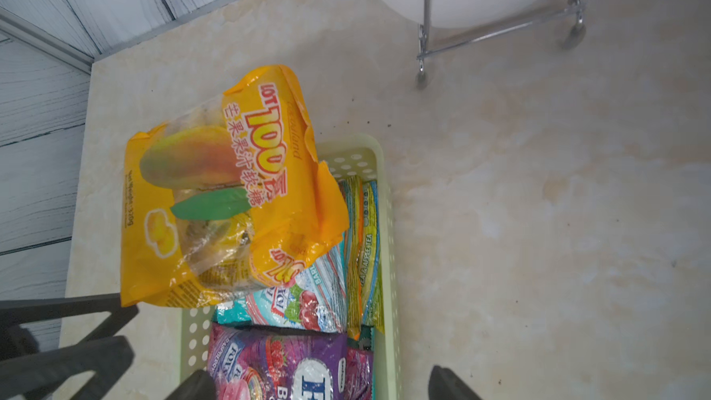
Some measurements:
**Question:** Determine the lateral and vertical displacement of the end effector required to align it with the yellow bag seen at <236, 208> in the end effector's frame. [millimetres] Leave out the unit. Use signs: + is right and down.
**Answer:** -54, -21

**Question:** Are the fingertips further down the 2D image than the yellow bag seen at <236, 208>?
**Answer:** yes

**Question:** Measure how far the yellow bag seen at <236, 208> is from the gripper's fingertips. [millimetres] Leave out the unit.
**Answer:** 105

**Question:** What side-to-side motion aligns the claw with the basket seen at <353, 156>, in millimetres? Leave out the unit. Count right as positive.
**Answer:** 23

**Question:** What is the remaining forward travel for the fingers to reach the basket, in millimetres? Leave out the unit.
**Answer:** 155

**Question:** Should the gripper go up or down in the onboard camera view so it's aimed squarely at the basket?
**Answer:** up

